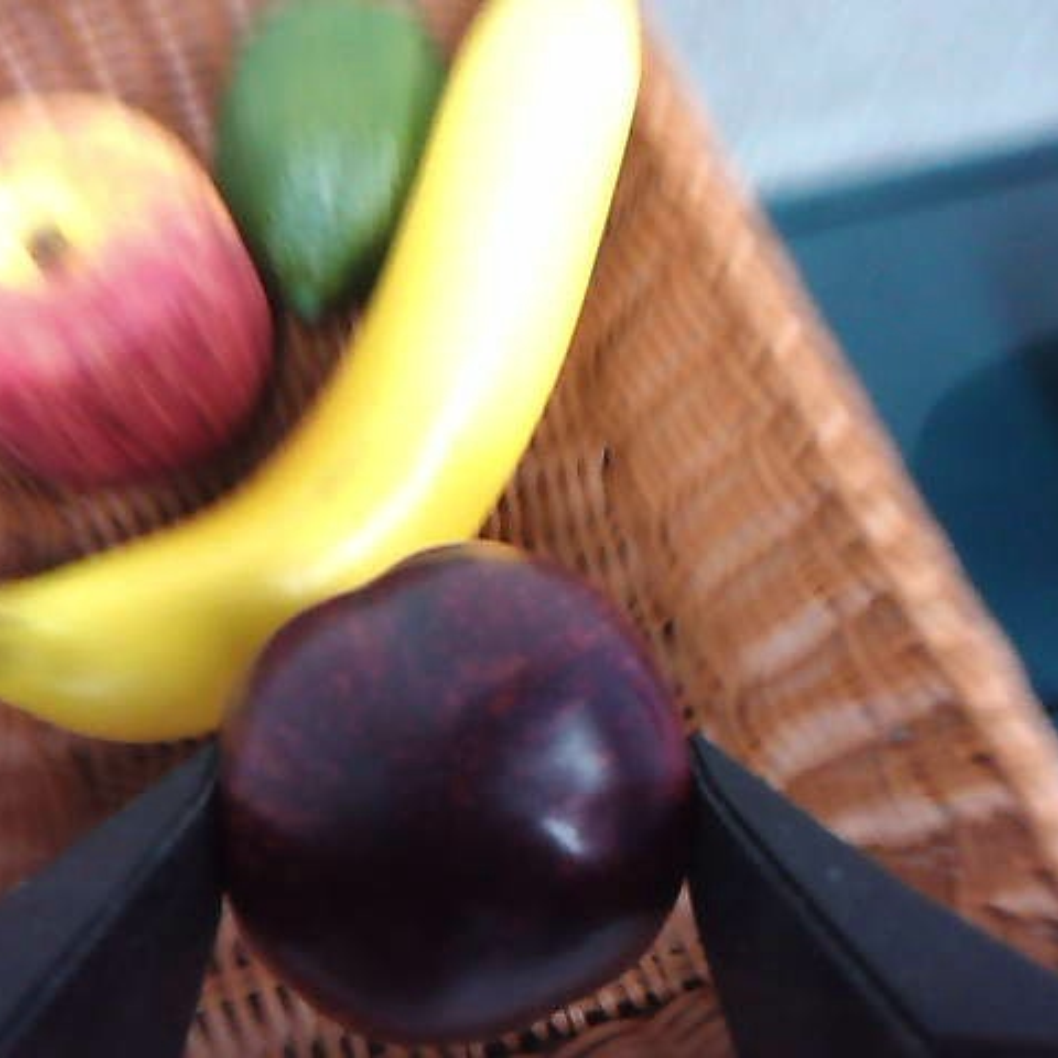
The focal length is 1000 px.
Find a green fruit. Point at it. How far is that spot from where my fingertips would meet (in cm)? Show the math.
Where the fingertips would meet: pixel (467, 770), depth ≈ 12.3 cm
Green fruit: pixel (322, 146), depth ≈ 21.2 cm
Ahead = object depth − fingertip depth = 21.2 − 12.3 = 8.9 cm
Right of the fingertips ≈ -3.0 cm
Down from the fingertips ≈ -11.1 cm
Distance = √(ahead² + right² + down²) = √(8.9² + (-3.0)² + (-11.1)²) = 14.5 cm
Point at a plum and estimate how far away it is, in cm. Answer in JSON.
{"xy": [457, 792], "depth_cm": 9.4}
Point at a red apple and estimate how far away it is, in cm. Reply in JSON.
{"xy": [69, 289], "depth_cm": 17.9}
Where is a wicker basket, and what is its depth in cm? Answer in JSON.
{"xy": [794, 598], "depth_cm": 19.3}
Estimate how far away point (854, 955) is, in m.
0.077
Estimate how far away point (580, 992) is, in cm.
10.2
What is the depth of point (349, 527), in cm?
18.6
